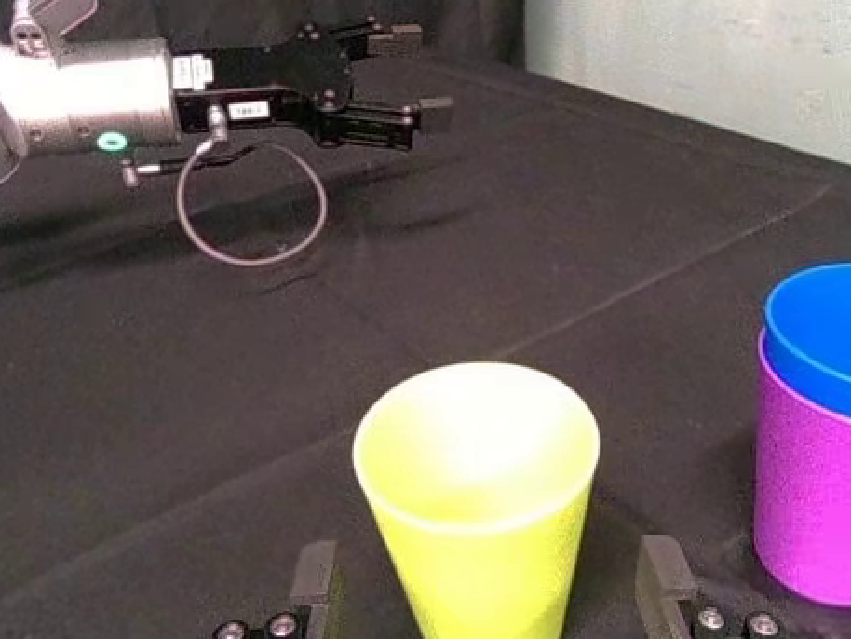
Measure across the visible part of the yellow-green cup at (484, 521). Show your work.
Physical size ≈ 5.6 cm
Edge pixels: (391, 560), (591, 477)
Apparent size = √((591 − 391)² + (560 − 477)²) = 217 px
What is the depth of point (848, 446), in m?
0.187
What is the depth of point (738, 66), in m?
0.846
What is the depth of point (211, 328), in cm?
40.0
